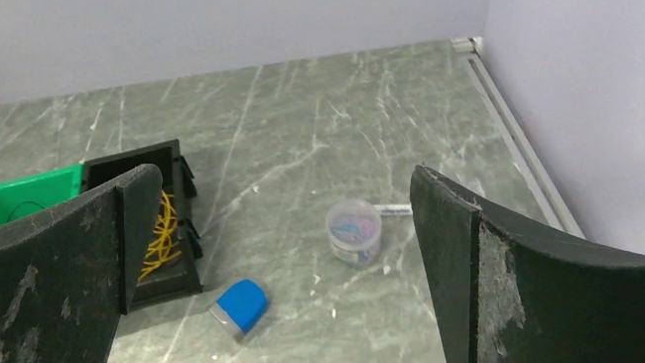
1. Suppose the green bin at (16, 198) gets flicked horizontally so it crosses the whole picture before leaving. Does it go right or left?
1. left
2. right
2
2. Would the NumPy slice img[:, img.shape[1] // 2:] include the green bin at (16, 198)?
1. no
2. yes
1
